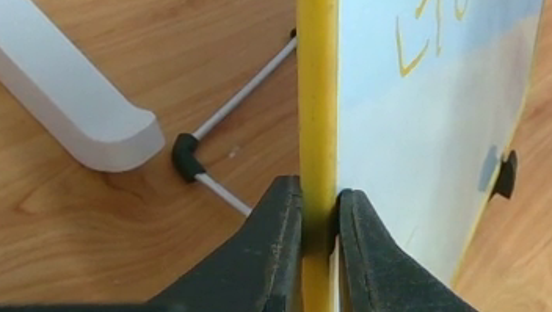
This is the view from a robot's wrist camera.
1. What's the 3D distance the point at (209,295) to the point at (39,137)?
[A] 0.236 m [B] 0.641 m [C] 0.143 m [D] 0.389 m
[A]
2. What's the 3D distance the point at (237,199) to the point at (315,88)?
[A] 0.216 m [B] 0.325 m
[A]
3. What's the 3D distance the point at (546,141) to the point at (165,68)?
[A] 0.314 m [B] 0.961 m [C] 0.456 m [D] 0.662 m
[A]
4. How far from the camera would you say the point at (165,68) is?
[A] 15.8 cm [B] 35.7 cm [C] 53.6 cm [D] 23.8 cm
[B]
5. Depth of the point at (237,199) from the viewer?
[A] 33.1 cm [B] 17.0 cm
[A]
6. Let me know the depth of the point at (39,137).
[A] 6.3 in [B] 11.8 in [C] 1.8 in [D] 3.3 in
[B]
